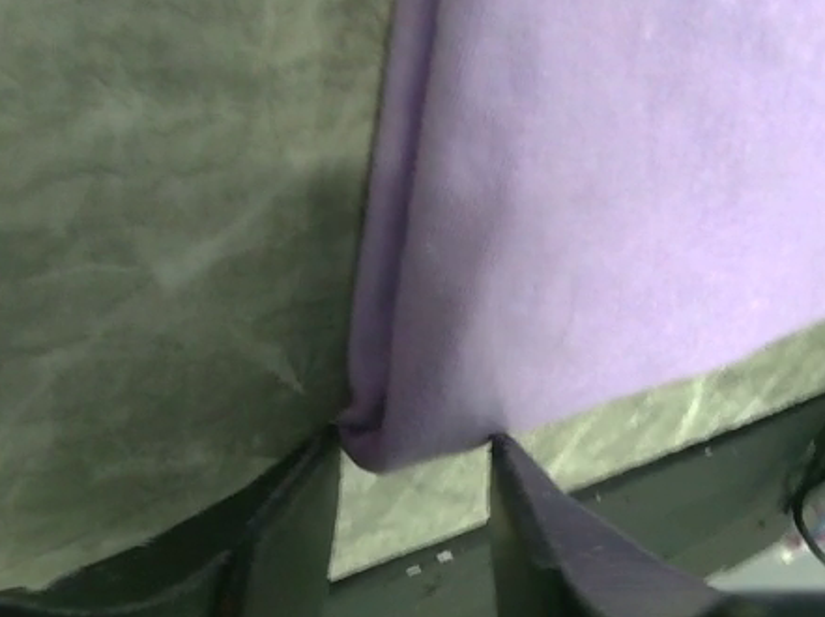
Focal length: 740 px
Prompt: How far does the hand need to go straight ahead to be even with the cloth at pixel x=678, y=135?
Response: 1.7 inches in the pointing direction.

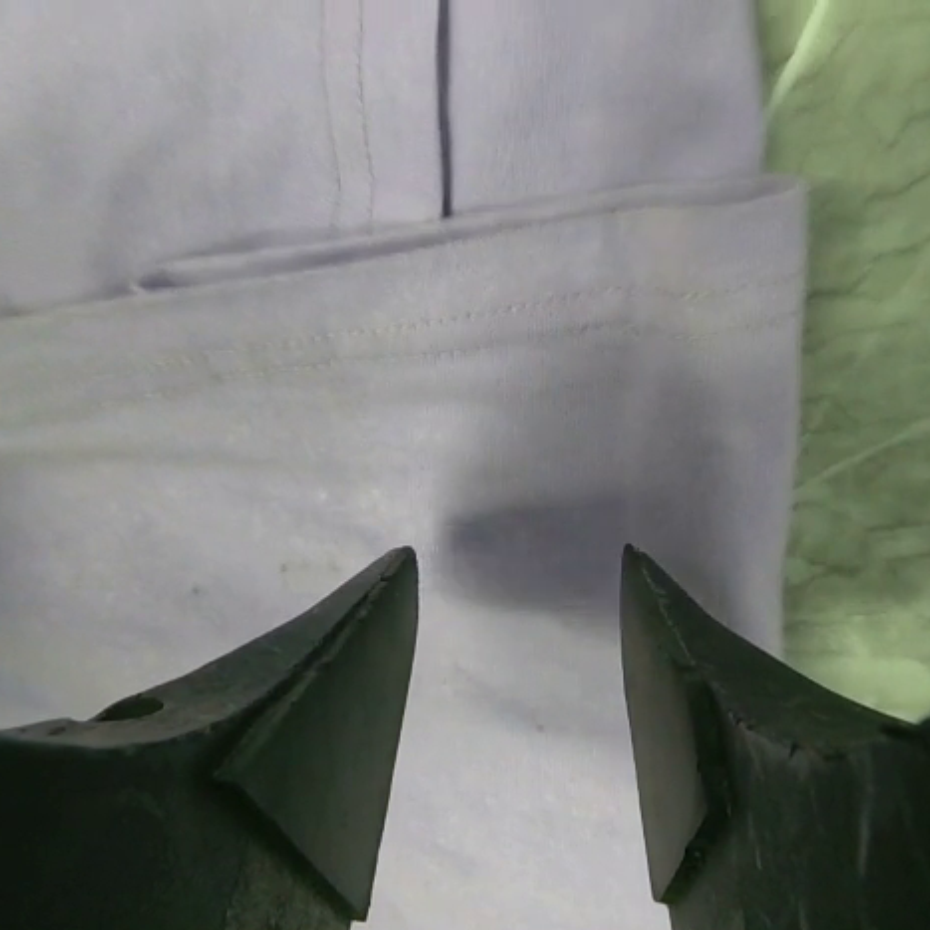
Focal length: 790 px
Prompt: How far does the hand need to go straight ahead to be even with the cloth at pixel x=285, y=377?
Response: 1.2 inches in the pointing direction.

